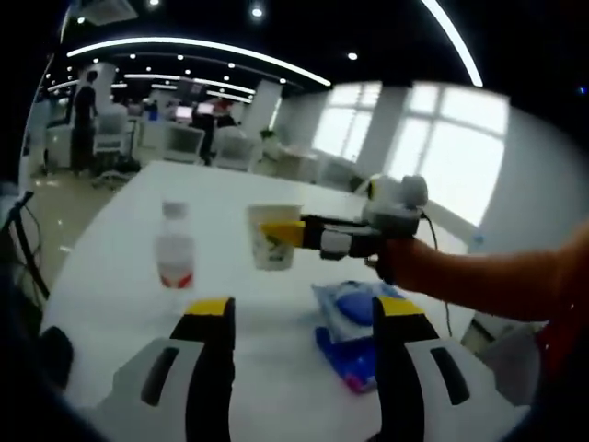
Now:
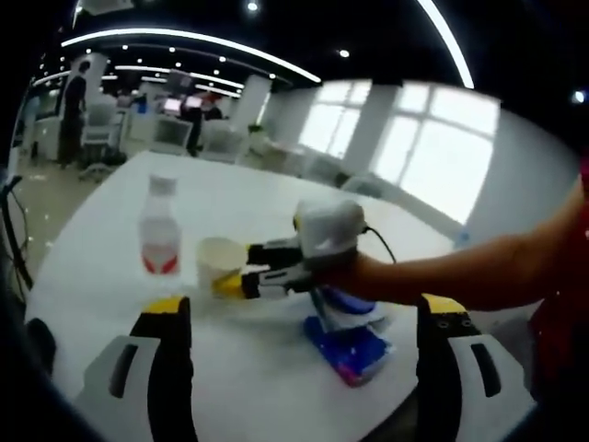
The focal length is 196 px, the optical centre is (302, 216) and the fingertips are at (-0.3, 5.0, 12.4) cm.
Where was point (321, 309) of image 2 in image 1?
[330, 320]
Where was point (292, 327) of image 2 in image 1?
[303, 337]
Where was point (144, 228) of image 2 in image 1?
[159, 248]
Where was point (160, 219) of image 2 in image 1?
[174, 237]
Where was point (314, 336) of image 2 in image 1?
[323, 346]
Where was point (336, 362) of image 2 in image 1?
[343, 371]
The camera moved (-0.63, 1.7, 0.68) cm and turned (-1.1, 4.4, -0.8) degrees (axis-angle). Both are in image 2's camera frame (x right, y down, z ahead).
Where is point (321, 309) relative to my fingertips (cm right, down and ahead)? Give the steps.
In image 1: (330, 320)
Lens distortion: too large to triangulate
Depth ≈ 25.0 cm
Right of the camera ≈ 2.7 cm
Down from the camera ≈ 13.0 cm
From the fingertips = (right, down, depth) - fingertips = (2.7, 13.0, 25.0) - (-0.3, 5.0, 12.4) = (3.0, 8.0, 12.6) cm
Would closing now pinch that exact spot? no
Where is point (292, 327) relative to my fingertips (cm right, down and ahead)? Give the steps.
In image 1: (303, 337)
Lens distortion: too large to triangulate
Depth ≈ 25.9 cm
Right of the camera ≈ -1.5 cm
Down from the camera ≈ 16.6 cm
From the fingertips = (right, down, depth) - fingertips = (-1.5, 16.6, 25.9) - (-0.3, 5.0, 12.4) = (-1.2, 11.6, 13.5) cm
Would closing now pinch that exact spot? no
